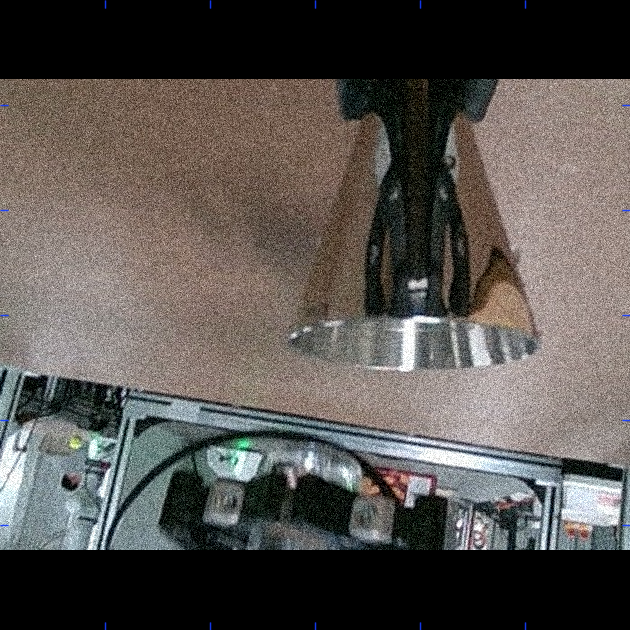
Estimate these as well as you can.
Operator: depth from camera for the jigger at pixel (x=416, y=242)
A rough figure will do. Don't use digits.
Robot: eleven centimetres
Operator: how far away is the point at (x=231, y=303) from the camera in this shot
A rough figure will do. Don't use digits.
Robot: sixty-two centimetres
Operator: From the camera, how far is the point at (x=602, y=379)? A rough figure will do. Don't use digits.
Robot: sixty-five centimetres
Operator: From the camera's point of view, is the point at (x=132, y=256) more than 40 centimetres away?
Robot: yes
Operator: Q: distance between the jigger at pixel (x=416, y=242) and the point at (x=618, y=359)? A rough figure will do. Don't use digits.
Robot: fifty-two centimetres
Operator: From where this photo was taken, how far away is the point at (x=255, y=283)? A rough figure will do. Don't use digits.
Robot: fifty-six centimetres
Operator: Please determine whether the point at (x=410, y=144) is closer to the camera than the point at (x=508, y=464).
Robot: yes
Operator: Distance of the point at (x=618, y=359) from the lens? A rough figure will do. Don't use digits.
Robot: fifty-seven centimetres
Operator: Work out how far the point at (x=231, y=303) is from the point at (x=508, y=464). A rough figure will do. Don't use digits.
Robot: one hundred thirty-four centimetres
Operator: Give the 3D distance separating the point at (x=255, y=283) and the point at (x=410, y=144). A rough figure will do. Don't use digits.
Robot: forty-four centimetres
